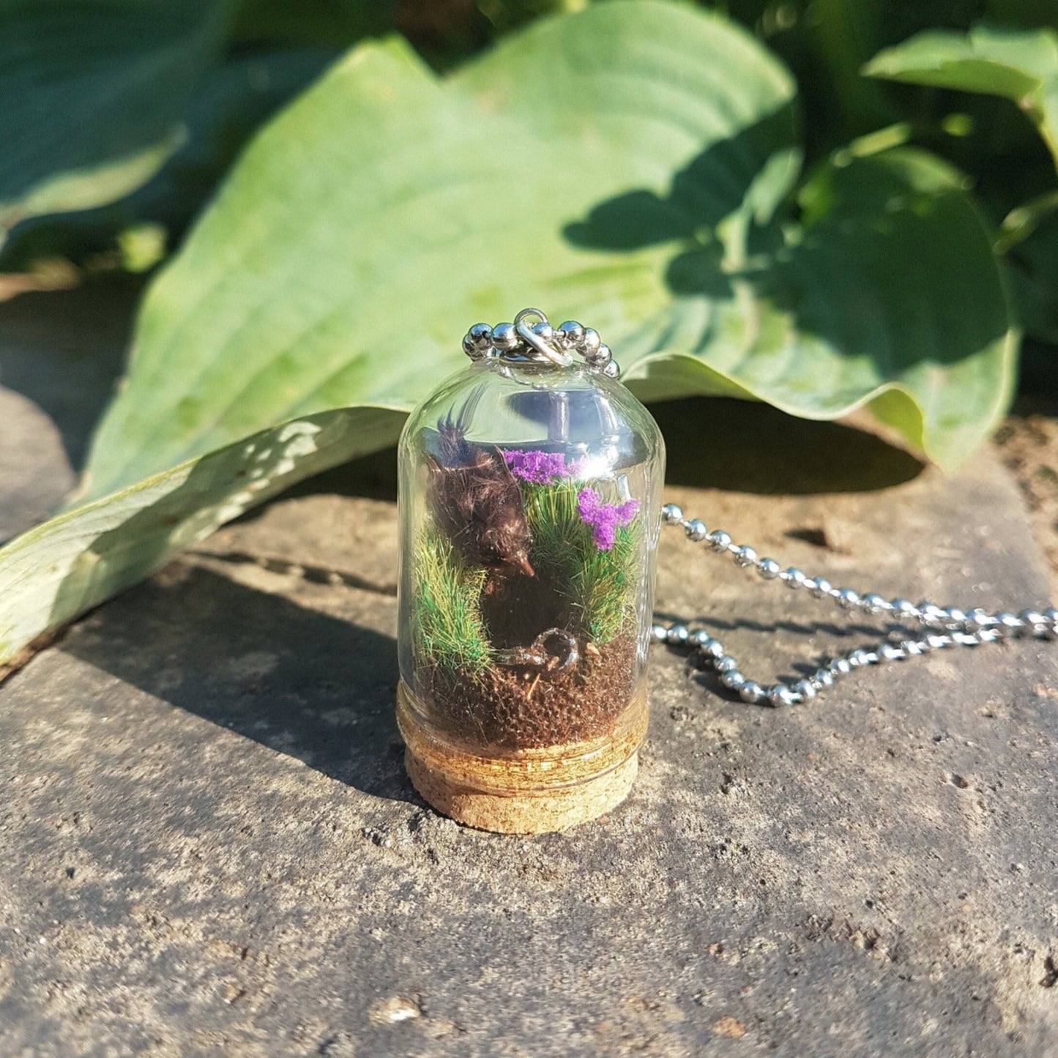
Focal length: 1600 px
(1) Not the pixel distance, the real one: how far is the green leaf seen at (851, 310) from the silver ball chain seen at (541, 343)? Use a full sentence.
Solution: distance from the green leaf seen at (851, 310) to the silver ball chain seen at (541, 343) is roughly 7.8 cm
(2) What depth would a depth sensor at the camera report for the cork base seen at (522, 775)? Use a full sentence.
Solution: The distance between the lens and the cork base seen at (522, 775) is 14.6 cm.
(3) The green leaf seen at (851, 310) or the terrarium necklace: which one is farther away from the camera? Use a full sentence.
Solution: Between the green leaf seen at (851, 310) and the terrarium necklace, the one lying at greater depth is the green leaf.
